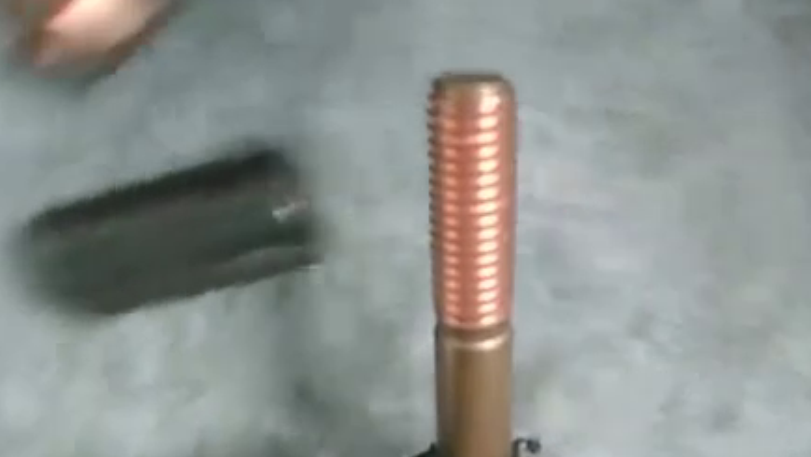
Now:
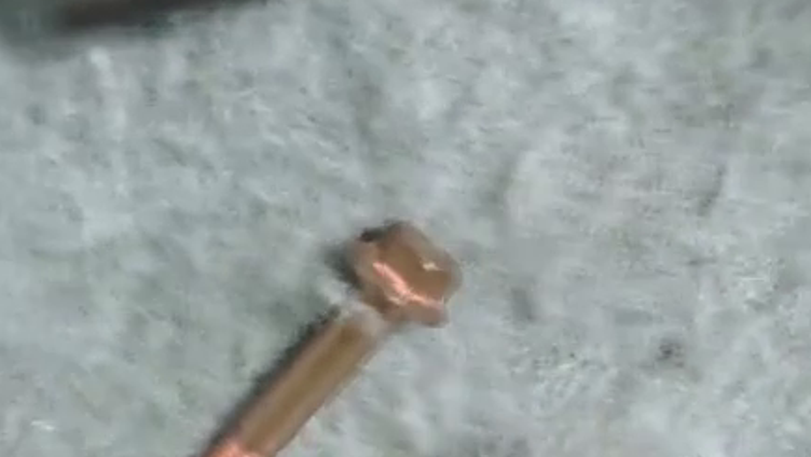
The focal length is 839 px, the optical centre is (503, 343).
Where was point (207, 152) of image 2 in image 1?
[221, 386]
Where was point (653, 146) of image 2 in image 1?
[671, 375]
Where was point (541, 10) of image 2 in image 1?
[564, 260]
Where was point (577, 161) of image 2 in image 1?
[593, 388]
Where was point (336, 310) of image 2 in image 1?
out of view
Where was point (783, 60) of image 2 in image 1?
[808, 301]
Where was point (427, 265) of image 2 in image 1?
out of view
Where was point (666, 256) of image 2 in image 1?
out of view
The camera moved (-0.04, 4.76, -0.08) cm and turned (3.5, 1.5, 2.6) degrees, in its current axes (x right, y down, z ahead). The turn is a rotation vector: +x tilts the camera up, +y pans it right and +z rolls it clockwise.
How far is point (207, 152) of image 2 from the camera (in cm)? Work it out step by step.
In image 1: (221, 386)
Lens distortion: small
Without the rotation = (221, 386) rotated by (-3.5, -1.5, -2.6) degrees = (198, 452)
Disparity in y = 452 - 152 = 300 px
Pixels from centre = 452 - 343 = 109 px
Depth = (focal length × move down - pixels from centre × move ahead) / disparity = (839 × 4.76 - 109 × (-0.08)) / 300 = (3993.64 - (-8.72)) / 300 = 4002.36 / 300 = 13.3 cm
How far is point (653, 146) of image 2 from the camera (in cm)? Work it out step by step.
In image 1: (671, 375)
Lens distortion: small
Without the rotation = (671, 375) rotated by (-3.5, -1.5, -2.6) degrees = (651, 419)
Disparity in y = 419 - 146 = 273 px
Pixels from centre = 419 - 343 = 76 px
Depth = (focal length × move down - pixels from centre × move ahead) / disparity = (839 × 4.76 - 76 × (-0.08)) / 273 = (3993.64 - (-6.08)) / 273 = 3999.72 / 273 = 14.7 cm
